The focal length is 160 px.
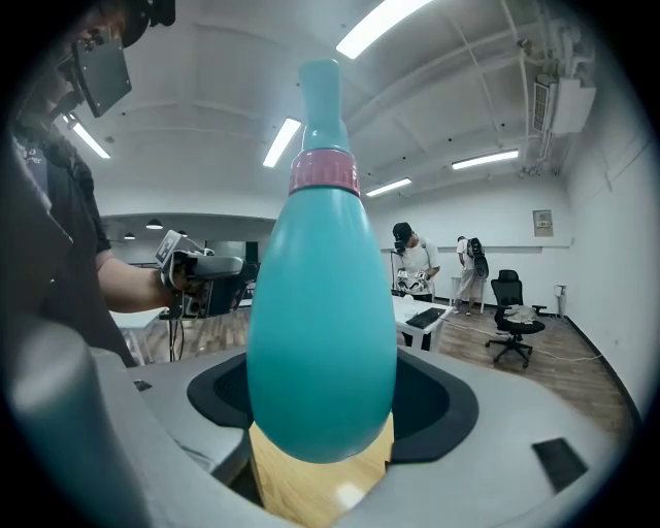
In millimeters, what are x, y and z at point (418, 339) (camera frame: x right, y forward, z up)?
(636, 922, -529)

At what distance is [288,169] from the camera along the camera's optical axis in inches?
162.37

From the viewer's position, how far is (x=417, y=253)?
5.134 feet

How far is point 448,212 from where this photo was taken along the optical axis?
3850 mm

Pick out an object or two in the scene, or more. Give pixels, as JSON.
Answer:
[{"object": "teal bottle", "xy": [322, 331]}]

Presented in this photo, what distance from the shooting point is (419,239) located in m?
1.573

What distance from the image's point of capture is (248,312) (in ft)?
11.190

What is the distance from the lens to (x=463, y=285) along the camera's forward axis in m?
2.896

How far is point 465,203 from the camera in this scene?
339.3 cm

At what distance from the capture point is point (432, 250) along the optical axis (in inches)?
60.14

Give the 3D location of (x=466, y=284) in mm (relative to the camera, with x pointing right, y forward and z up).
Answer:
(3196, 2829, -479)
